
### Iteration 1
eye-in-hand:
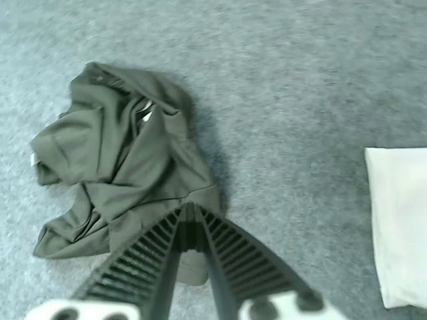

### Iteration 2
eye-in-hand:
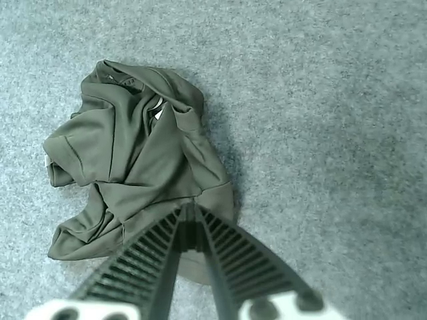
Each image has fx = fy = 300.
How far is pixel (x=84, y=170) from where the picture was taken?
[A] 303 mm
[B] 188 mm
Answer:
A
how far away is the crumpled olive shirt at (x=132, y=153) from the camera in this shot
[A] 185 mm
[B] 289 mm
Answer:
B
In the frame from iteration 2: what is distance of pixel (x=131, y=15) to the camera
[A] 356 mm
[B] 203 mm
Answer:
A
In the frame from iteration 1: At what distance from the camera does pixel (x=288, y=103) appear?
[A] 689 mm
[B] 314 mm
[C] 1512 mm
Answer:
B
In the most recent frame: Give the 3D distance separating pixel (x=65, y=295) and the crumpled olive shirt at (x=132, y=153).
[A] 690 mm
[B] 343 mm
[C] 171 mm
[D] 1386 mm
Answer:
C
